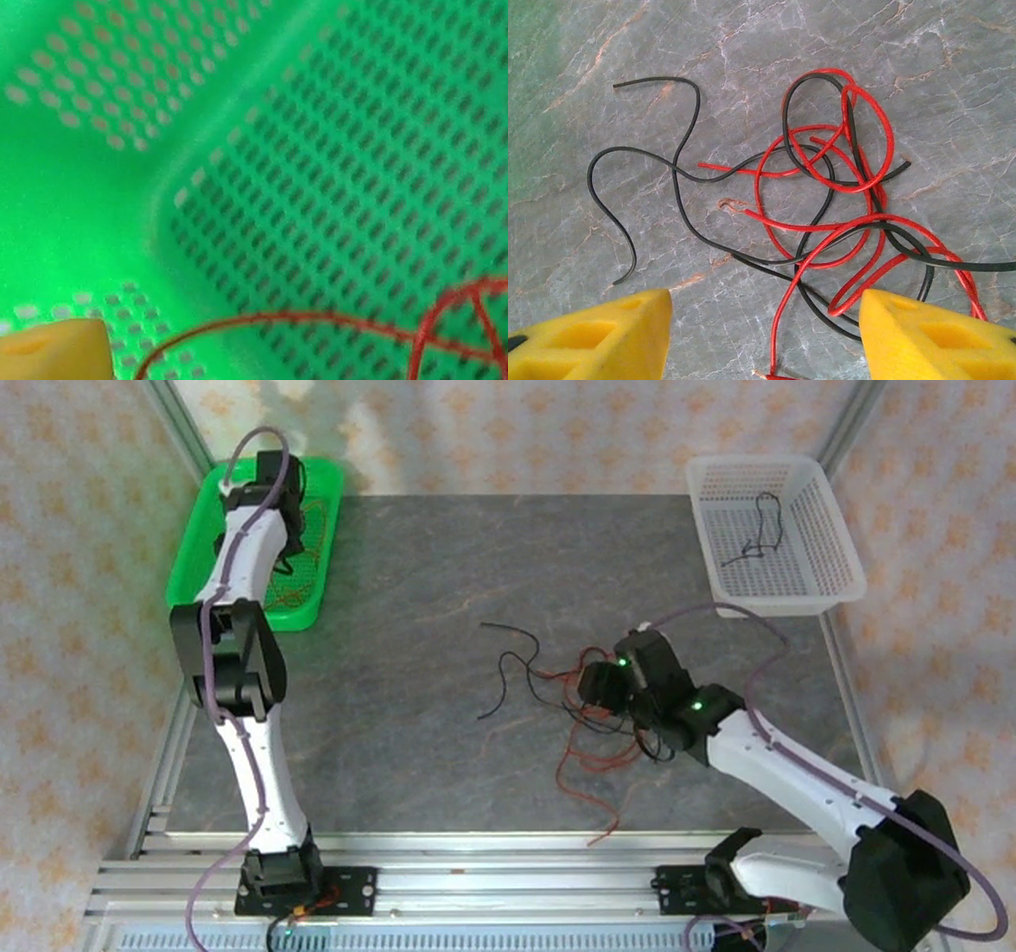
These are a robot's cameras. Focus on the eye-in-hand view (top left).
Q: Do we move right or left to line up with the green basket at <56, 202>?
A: left
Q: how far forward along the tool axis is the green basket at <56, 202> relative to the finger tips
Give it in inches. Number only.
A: 4.3
